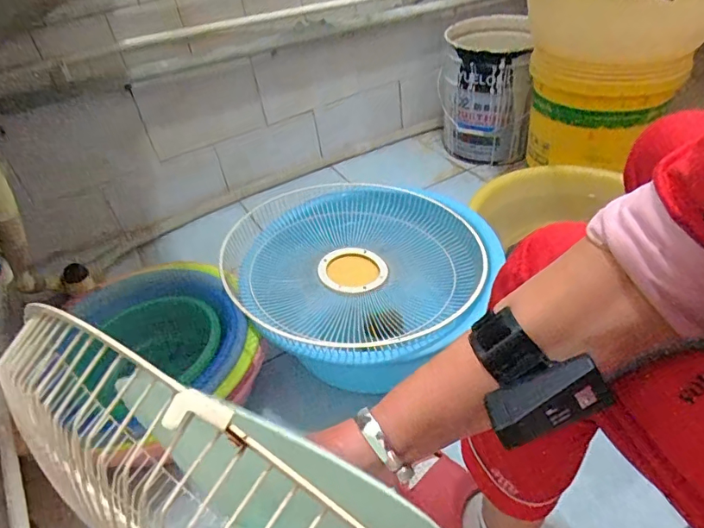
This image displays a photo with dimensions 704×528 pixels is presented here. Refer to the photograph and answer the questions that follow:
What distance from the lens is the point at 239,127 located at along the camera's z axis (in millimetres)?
1289

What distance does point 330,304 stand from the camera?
0.81m

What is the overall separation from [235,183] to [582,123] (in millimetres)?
849

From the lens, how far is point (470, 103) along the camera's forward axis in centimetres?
128.0

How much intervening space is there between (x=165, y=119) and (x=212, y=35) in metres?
0.21

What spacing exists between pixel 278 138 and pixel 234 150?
0.417 ft

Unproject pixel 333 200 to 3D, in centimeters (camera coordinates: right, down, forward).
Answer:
(-3.7, -12.7, 98.1)

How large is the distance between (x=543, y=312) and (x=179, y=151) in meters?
1.07

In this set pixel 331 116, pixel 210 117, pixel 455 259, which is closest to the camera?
pixel 455 259

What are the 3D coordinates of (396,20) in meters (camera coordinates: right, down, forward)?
(0.119, -0.655, 1.318)

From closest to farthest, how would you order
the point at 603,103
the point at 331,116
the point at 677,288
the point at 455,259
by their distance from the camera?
the point at 677,288 → the point at 455,259 → the point at 603,103 → the point at 331,116

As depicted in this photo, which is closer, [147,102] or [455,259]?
[455,259]

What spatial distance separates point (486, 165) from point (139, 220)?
91.4 centimetres

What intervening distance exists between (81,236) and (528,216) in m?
1.01

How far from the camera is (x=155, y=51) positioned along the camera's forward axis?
1008 millimetres

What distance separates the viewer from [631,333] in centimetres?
30.4

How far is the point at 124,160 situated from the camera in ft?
3.61

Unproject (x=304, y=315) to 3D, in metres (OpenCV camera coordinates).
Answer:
(-0.075, 0.082, 0.781)

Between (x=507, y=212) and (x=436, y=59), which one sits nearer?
(x=507, y=212)

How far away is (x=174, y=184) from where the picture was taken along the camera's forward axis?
121.4 cm

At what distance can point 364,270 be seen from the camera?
2.790 feet

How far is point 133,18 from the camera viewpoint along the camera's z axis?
3.424 feet

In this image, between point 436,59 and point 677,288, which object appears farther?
point 436,59
